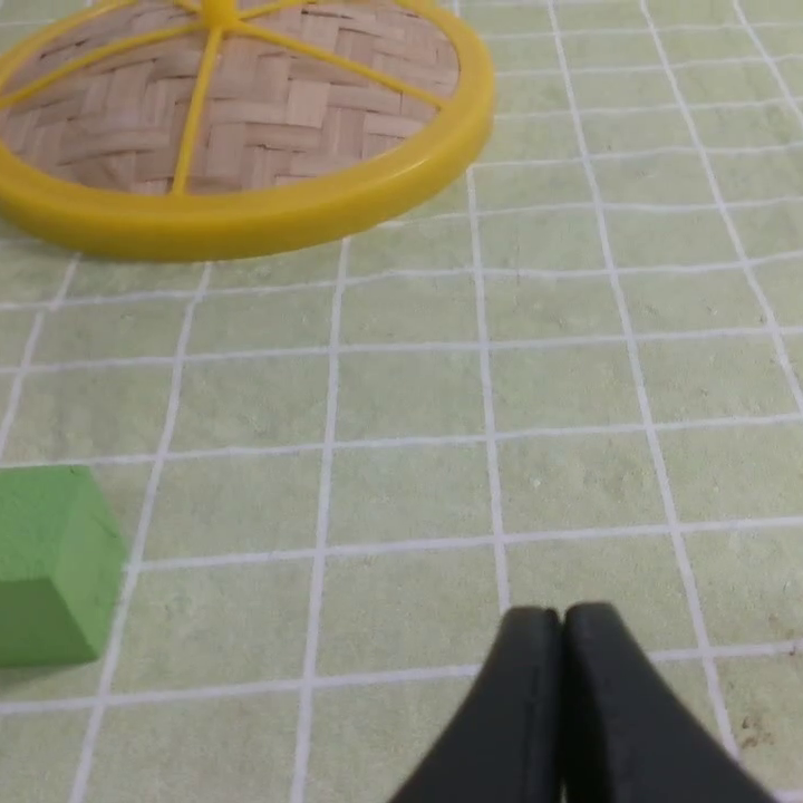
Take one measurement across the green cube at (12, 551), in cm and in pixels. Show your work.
Real span ≈ 4.8 cm
Opposite edges: (9, 469), (18, 666)
Span in the image = √((18 - 9)² + (666 - 469)²) = 197 px
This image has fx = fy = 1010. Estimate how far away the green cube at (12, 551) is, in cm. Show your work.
Distance from the camera = focal length × real span / span in the image = 1010 × 4.8 / 197 = 24.6 cm
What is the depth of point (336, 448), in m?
0.30
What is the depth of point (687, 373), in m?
0.32
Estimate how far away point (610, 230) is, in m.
0.38
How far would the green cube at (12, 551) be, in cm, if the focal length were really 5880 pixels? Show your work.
Distance from the camera = focal length × real span / span in the image = 5880 × 4.8 / 197 = 143.3 cm
